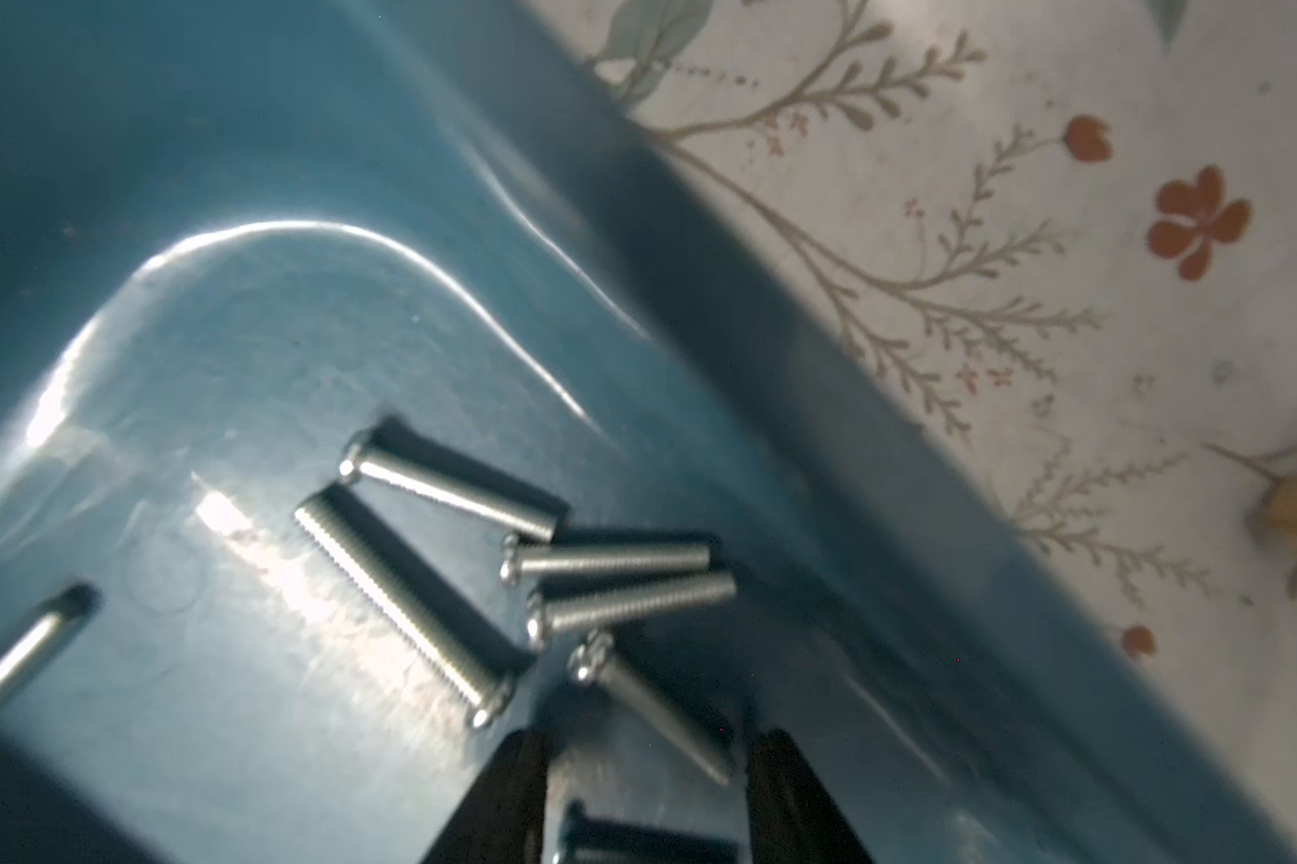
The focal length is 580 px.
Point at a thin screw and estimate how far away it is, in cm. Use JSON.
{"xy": [486, 690], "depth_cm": 9.5}
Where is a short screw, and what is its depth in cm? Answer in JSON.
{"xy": [664, 558], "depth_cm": 9.5}
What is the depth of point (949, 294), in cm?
10.1
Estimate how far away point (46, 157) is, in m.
0.080
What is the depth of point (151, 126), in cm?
8.1
